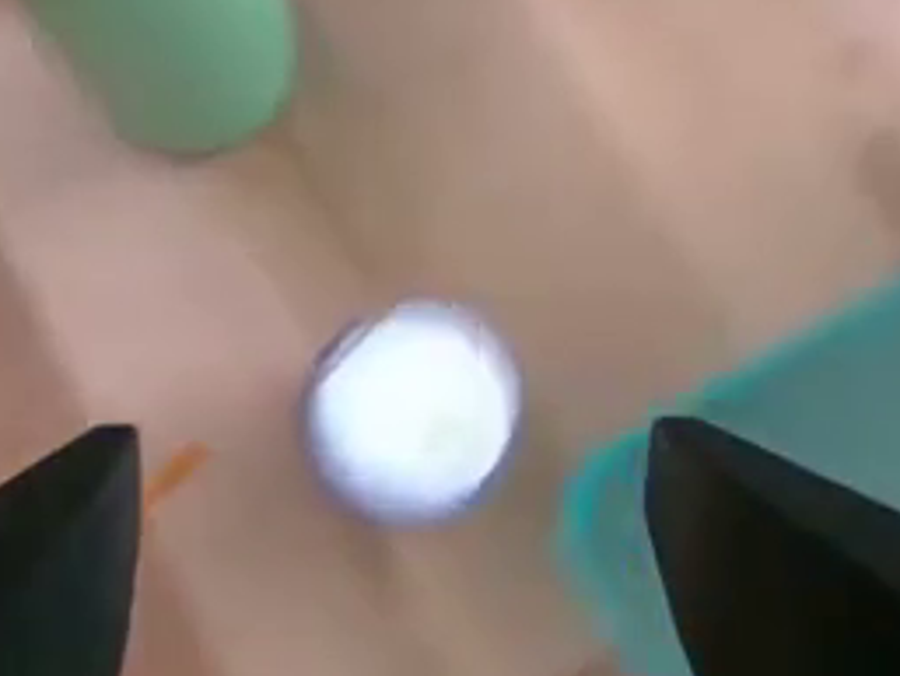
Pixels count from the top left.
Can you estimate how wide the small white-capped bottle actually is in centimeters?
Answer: Measured across, the small white-capped bottle comes to 3.0 centimetres.
